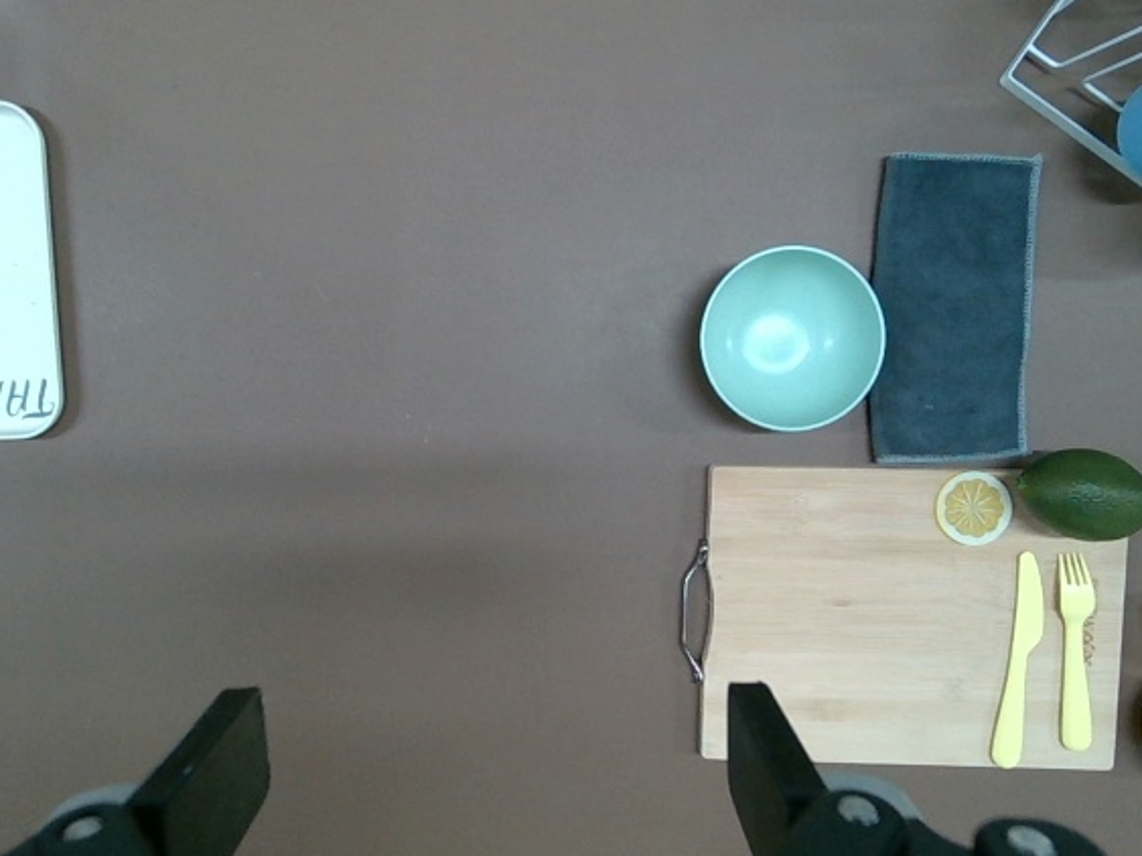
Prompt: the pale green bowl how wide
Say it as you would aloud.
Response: One hundred thirty-four millimetres

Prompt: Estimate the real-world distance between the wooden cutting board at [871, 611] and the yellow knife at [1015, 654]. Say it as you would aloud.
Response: One hundred nineteen millimetres

